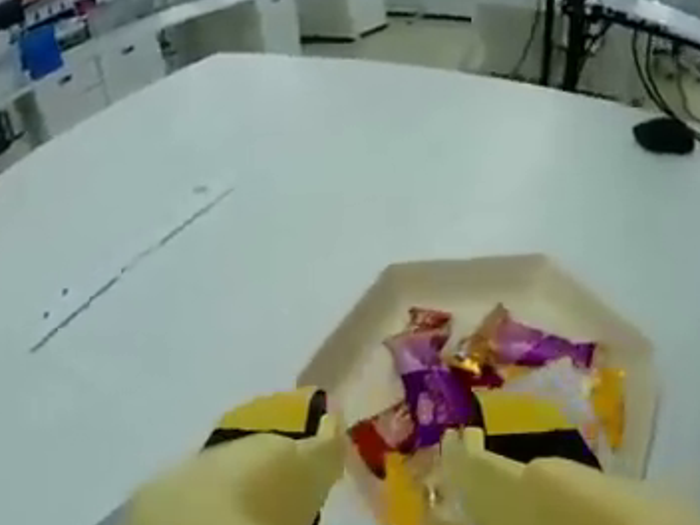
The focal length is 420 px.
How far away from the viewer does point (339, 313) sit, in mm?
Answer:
It's about 309 millimetres away.
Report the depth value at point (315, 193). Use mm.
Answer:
Estimated at 427 millimetres.
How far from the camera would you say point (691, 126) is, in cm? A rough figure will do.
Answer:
Somewhere near 44 centimetres.
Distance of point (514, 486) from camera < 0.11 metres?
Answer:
Yes
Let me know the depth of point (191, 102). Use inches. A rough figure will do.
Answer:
Around 28 inches.
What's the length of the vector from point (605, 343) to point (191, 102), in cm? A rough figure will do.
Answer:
It comes to 75 centimetres.
